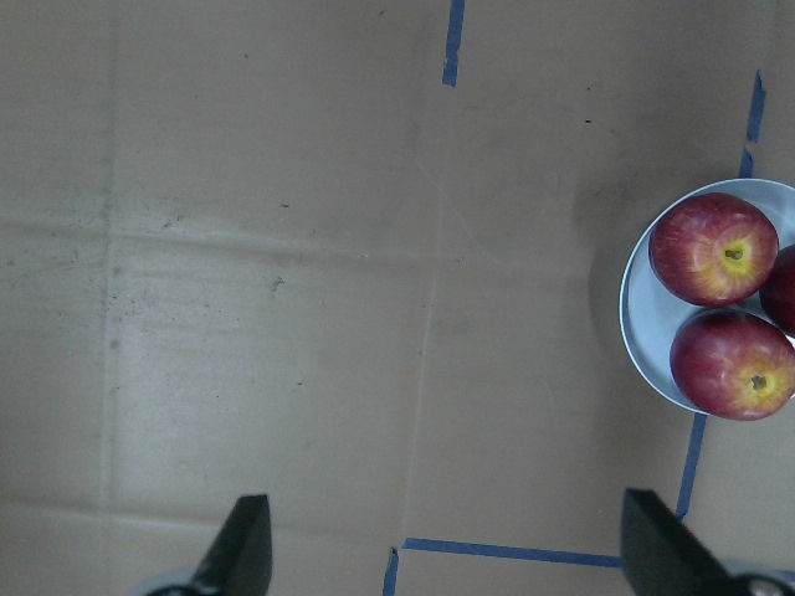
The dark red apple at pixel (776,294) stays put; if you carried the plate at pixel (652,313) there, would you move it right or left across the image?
right

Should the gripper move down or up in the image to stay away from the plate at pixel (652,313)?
down

